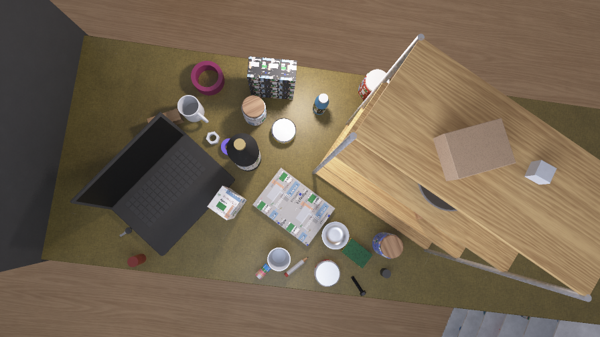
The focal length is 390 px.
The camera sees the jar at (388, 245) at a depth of 1.21m.
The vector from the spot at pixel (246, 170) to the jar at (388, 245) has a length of 0.52m.
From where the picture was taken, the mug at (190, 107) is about 1.32m away.
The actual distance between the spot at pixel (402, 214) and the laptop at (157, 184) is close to 0.79m.
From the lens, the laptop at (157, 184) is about 1.29m away.
